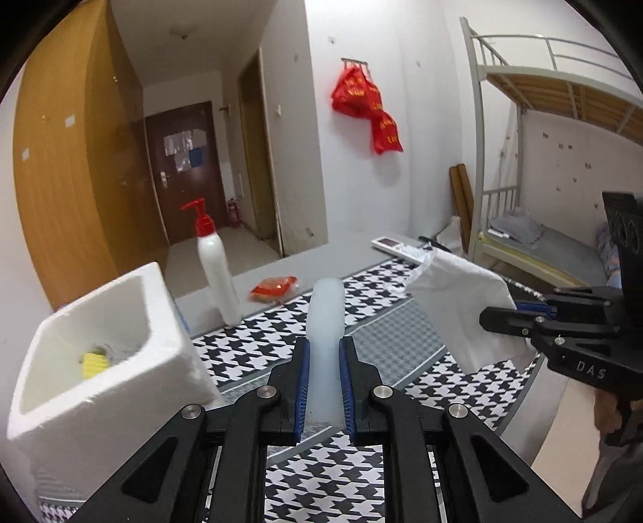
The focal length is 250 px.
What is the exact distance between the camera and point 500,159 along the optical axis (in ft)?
5.24

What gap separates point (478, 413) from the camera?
20.0 centimetres

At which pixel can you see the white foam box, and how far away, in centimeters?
(132, 362), 9.7 centimeters

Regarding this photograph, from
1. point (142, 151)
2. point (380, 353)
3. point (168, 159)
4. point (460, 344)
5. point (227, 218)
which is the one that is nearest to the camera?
point (460, 344)

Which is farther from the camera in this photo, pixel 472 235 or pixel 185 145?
pixel 185 145

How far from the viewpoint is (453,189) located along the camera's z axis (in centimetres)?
196.8

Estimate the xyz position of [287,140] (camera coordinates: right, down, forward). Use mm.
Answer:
(-259, -985, 1541)

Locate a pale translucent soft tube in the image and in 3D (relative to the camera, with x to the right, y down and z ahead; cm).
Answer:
[325,317], at (0.1, 2.2, 14.1)

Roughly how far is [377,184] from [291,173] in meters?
0.61

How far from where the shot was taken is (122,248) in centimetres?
116.1

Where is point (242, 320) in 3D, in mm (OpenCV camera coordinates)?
(-133, 66, 386)

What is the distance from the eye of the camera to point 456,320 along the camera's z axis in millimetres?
161

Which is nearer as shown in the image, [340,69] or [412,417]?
[412,417]

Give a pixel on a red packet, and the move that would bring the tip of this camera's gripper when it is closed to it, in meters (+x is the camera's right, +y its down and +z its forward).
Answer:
[275, 286], offset (-0.084, -0.023, 0.293)

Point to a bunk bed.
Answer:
[560, 251]

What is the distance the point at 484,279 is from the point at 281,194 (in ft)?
6.46

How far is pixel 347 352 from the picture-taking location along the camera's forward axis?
0.10m

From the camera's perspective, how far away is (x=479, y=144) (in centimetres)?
99.4

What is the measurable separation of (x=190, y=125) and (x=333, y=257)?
3611 mm

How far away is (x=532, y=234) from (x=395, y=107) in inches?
49.19

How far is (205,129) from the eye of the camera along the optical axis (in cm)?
282.9
